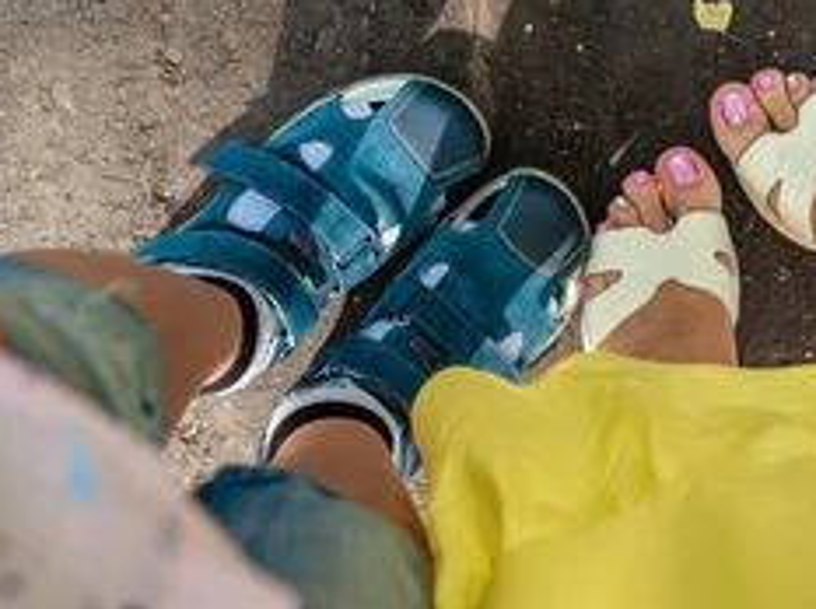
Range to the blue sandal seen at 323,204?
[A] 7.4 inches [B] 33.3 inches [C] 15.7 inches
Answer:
B
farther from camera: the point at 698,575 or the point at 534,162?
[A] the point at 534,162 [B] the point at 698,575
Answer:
A
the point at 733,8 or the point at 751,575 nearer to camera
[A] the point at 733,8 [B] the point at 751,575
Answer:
B
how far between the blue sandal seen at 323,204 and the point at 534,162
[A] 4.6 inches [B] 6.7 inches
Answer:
A
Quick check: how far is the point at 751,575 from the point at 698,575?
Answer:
0.7 inches.
